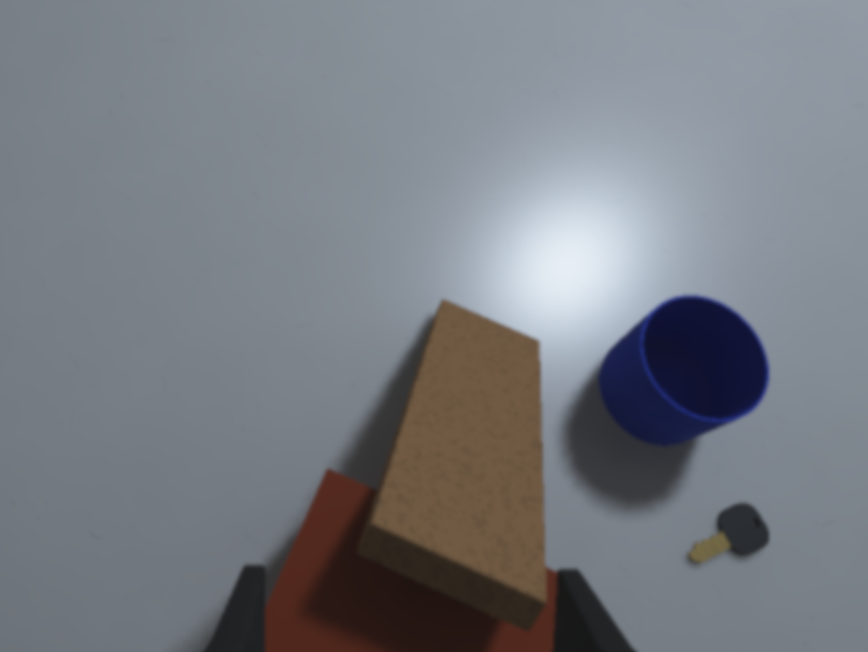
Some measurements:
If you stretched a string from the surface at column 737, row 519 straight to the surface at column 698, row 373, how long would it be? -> 69 millimeters
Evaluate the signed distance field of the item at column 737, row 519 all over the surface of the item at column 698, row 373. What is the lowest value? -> 33 millimeters
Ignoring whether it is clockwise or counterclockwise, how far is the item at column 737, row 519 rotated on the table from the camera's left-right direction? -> 26°
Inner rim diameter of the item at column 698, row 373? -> 55 millimeters
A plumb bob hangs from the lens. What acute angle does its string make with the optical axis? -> 25°
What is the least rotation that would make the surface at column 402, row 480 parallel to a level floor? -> 43°
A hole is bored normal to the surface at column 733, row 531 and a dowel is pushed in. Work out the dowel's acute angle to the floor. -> 88°
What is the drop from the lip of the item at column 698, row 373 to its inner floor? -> 45 millimeters
